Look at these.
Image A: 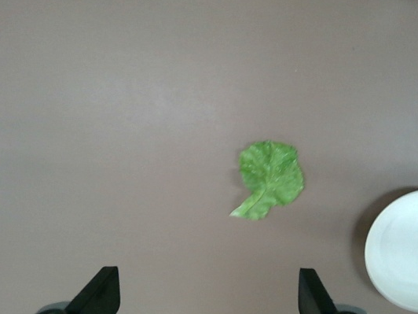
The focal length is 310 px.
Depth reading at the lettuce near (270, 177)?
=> Depth: 56.2 centimeters.
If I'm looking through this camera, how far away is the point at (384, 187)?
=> 53.9 centimeters, roughly.
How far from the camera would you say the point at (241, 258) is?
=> Depth: 59.1 centimeters.
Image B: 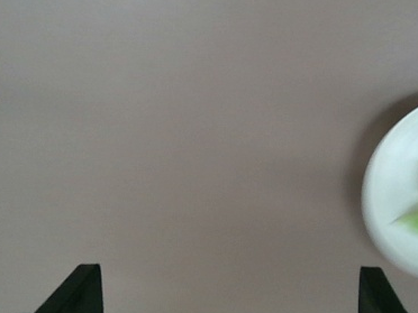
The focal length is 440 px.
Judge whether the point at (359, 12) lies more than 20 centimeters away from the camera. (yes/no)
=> yes
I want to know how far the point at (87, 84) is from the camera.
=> It's about 51.1 centimeters away.
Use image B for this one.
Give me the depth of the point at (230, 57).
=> Somewhere near 48.4 centimeters.
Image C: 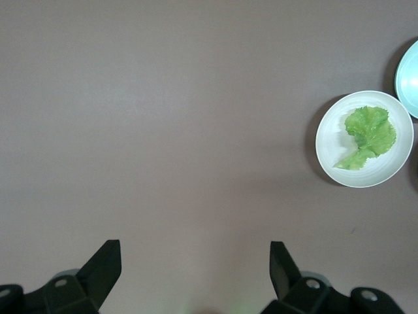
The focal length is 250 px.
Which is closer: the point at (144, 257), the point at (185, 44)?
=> The point at (185, 44) is nearer the lens.
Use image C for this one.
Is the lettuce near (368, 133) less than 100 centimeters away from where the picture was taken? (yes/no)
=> yes
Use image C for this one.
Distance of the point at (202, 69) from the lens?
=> It's roughly 59.0 centimeters from the lens.
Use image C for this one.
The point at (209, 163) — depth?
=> Close to 62.6 centimeters.
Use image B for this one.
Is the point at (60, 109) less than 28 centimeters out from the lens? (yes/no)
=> no
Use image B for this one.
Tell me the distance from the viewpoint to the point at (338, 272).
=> The point at (338, 272) sits about 54.2 centimeters away.
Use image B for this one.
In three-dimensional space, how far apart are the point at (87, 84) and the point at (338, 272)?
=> Around 37.8 centimeters, point to point.
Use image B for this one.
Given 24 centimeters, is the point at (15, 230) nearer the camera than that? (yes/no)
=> no
